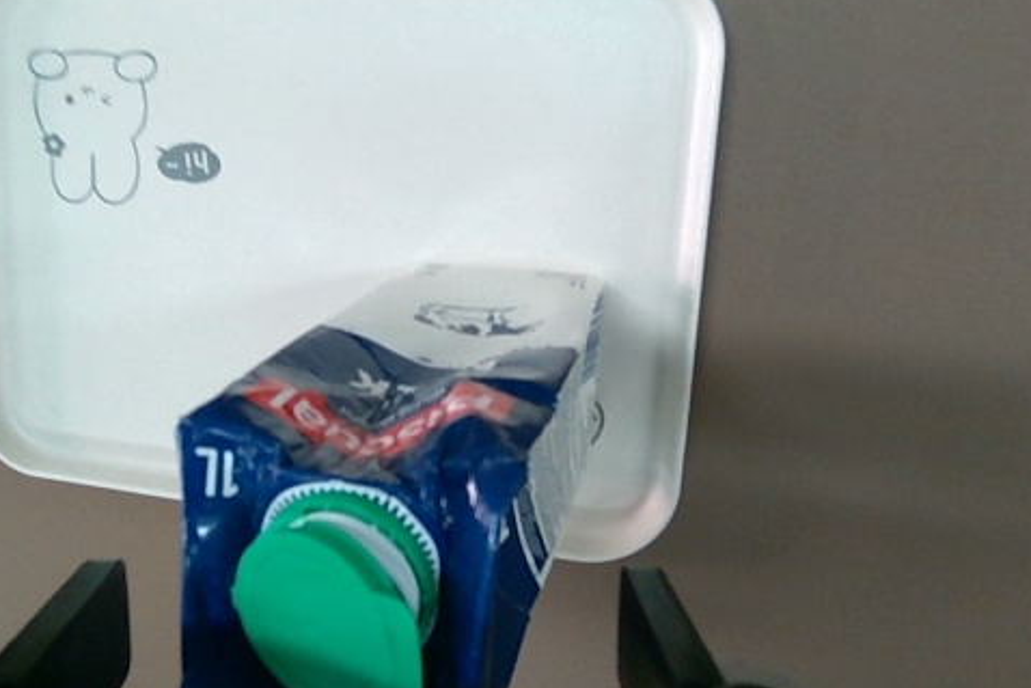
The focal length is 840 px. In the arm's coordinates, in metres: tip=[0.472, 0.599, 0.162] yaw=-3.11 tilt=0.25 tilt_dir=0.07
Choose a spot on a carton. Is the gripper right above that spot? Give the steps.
Carton: pixel (387, 518)
Where the gripper would land: (381, 587)
Offset right in the picture ≈ 0.009 m
Offset up in the picture ≈ 0.025 m
Picture right, in the arm's axes = (cos(yaw), sin(yaw)) = (cos(-3.11), sin(-3.11)) = (-1.000, -0.032)
Picture up, in the arm's axes = (-sin(yaw), cos(yaw)) = (0.032, -1.000)
Move = offset right × picture right + offset up × picture up = 0.009 × (-1.000, -0.032) + 0.025 × (0.032, -1.000) = (-0.008, -0.025) m
Target = tip + move = (0.472, 0.599) + (-0.008, -0.025) = (0.464, 0.574) m
Distance to move = √((-0.008)² + (-0.025)²) = 0.026 m
Lined up (within 0.02 m)? 0.026 ≥ 0.02, so no
